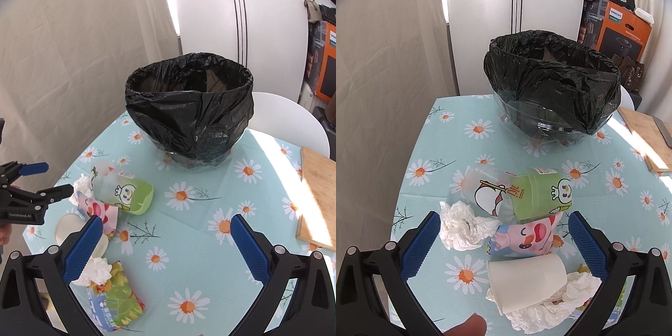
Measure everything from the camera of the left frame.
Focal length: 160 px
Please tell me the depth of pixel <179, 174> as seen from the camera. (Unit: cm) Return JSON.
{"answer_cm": 33.9}
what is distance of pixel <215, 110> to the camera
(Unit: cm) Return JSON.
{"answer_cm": 19.8}
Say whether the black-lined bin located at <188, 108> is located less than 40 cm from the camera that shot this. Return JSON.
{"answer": true}
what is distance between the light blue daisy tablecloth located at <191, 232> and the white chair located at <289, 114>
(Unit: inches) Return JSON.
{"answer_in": 17.9}
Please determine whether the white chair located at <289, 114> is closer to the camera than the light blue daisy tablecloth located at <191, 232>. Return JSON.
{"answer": false}
